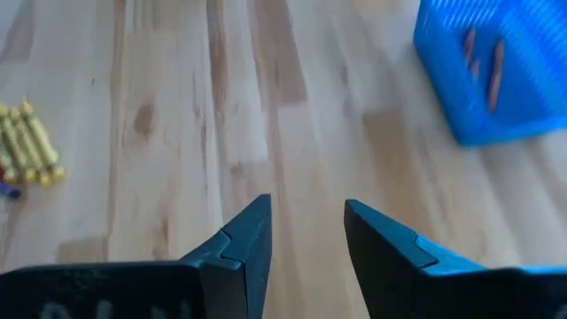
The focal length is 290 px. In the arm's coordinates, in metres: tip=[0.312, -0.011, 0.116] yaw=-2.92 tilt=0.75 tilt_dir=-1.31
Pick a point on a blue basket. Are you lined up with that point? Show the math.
Blue basket: pixel (526, 22)
Going straight down, the gripper lands at: (308, 244)
Error right in the picture ≈ 0.205 m
Error up in the picture ≈ 0.194 m
Picture right, in the arm's axes = (cos(yaw), sin(yaw)) = (cos(-2.92), sin(-2.92)) = (-0.976, -0.220)
Picture up, in the arm's axes = (-sin(yaw), cos(yaw)) = (0.220, -0.976)
Move = error right × picture right + error up × picture up = 0.205 × (-0.976, -0.220) + 0.194 × (0.220, -0.976) = (-0.157, -0.234) m
Target = tip + move = (0.312, -0.011) + (-0.157, -0.234) = (0.155, -0.245) m
Distance to move = √((-0.157)² + (-0.234)²) = 0.282 m
Lined up (within 0.02 m)? 0.282 ≥ 0.02, so no
